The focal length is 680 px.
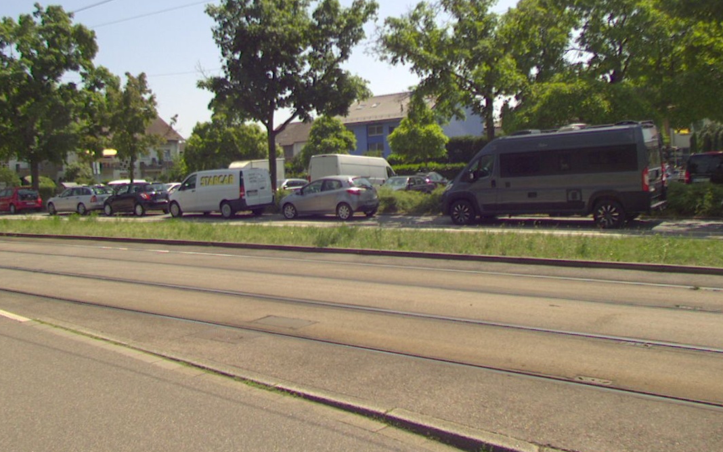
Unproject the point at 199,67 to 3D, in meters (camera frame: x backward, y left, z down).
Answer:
(-27.69, 6.85, -6.48)

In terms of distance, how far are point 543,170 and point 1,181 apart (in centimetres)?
6046

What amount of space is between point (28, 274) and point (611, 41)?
119ft

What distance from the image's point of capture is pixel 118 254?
14315 millimetres

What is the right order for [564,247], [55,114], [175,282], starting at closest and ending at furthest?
1. [175,282]
2. [564,247]
3. [55,114]

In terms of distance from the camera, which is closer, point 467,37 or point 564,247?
point 564,247

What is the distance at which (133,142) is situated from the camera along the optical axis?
3395 cm

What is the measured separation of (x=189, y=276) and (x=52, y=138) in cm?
3444

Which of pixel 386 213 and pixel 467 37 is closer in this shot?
pixel 467 37

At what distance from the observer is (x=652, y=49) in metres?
38.6

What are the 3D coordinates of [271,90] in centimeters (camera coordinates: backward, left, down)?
(-2680, 368, -531)

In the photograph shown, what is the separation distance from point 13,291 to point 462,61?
1440cm

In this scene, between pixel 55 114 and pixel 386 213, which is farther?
pixel 55 114

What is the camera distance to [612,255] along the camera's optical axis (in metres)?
10.4

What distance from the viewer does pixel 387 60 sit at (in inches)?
918

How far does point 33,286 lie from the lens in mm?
10074

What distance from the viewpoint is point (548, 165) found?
18.5 metres

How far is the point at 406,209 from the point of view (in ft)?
81.2

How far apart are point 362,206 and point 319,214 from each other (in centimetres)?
177

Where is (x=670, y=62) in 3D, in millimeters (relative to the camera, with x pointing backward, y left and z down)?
(-41987, -18562, -9615)

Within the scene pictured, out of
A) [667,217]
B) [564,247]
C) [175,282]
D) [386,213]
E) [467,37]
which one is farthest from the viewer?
[386,213]

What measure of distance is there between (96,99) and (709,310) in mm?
36810

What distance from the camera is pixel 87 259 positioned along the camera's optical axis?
13703 mm
